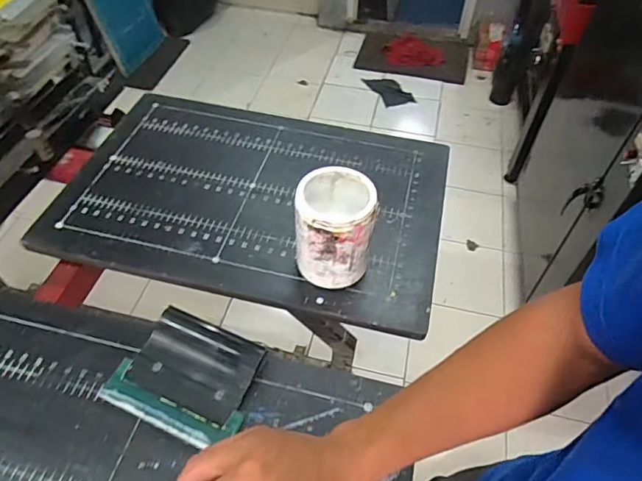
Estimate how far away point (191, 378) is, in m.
0.555
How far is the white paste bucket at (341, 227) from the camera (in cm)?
64.1
